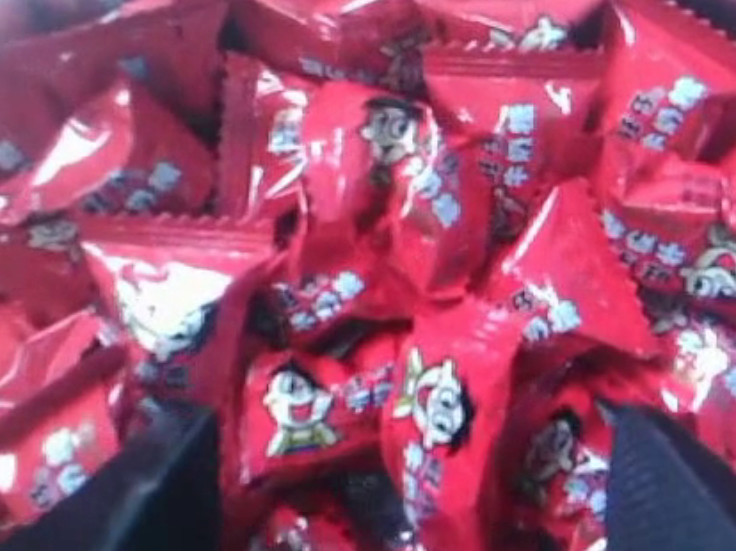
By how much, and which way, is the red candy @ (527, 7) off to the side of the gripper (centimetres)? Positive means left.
-1.8
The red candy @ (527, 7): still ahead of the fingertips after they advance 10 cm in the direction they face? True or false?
false
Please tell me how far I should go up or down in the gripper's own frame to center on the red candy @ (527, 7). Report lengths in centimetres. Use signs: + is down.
-5.7
